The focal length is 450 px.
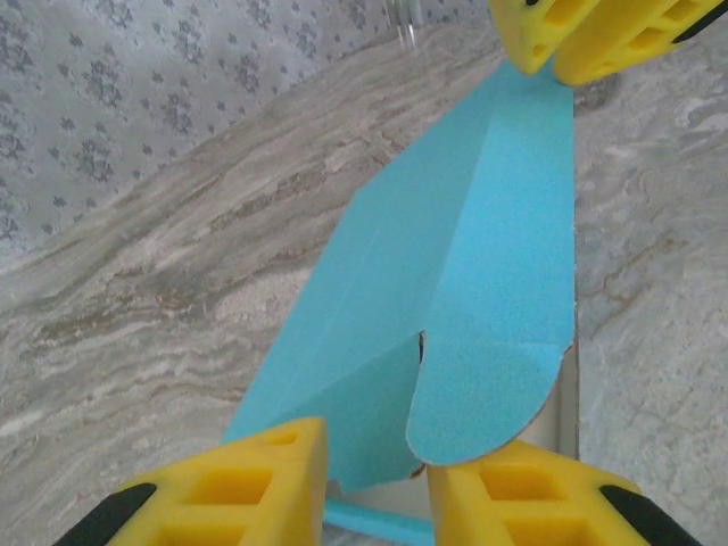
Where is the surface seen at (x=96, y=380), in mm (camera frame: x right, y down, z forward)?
(-177, 69, 287)

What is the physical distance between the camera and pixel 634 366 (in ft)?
0.642

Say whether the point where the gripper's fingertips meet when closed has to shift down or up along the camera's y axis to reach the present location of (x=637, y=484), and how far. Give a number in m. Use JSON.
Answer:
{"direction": "down", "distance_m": 0.043}

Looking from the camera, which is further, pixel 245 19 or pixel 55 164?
pixel 245 19

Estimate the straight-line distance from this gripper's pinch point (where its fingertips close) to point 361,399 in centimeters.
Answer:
1.4

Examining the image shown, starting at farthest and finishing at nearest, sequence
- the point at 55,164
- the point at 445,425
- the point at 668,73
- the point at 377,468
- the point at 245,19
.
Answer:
the point at 245,19 → the point at 55,164 → the point at 668,73 → the point at 377,468 → the point at 445,425

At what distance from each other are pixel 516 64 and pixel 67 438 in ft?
0.990

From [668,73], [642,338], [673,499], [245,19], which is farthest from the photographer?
[245,19]

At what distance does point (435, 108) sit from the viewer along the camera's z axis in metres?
0.447

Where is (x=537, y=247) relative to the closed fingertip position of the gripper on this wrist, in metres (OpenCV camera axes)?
(0.034, -0.041, 0.002)

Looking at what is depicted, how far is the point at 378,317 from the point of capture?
0.116 meters

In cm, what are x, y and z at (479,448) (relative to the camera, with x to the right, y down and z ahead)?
(1.7, 2.8, 7.0)

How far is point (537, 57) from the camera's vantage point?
6.00 inches

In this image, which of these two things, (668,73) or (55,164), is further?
(55,164)

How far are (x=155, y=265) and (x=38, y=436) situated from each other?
0.151 metres

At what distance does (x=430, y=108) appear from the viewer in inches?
17.75

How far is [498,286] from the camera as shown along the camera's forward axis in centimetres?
8.9

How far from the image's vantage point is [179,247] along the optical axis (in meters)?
0.383

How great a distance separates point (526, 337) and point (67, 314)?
38.6 centimetres

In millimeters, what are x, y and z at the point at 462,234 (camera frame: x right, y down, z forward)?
(22, -9, 105)

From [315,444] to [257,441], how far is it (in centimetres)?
1.0

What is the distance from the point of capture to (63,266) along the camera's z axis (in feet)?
1.370

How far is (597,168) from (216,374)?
0.930 ft

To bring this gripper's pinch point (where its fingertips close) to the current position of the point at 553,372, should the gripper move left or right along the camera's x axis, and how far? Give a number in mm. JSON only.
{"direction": "right", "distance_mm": 29}

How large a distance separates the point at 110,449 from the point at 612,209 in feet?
1.057

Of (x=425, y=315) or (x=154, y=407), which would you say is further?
(x=154, y=407)

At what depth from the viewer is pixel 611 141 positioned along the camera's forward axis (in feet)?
1.062
